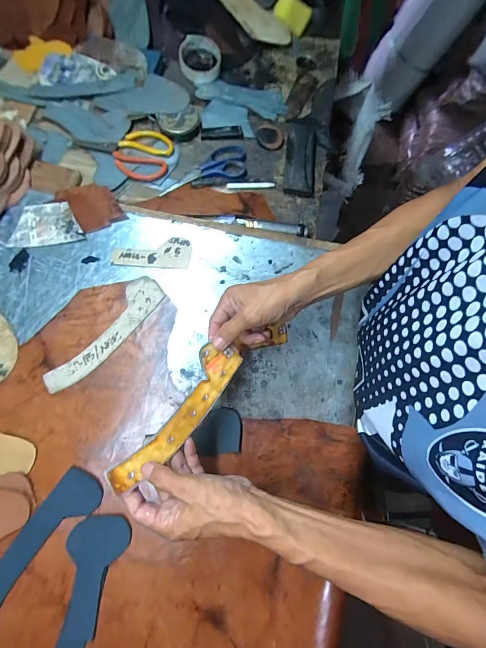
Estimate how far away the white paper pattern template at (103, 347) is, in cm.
47.4
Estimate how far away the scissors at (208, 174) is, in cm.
59.4
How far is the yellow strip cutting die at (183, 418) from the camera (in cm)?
37.4
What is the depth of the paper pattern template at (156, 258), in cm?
51.7
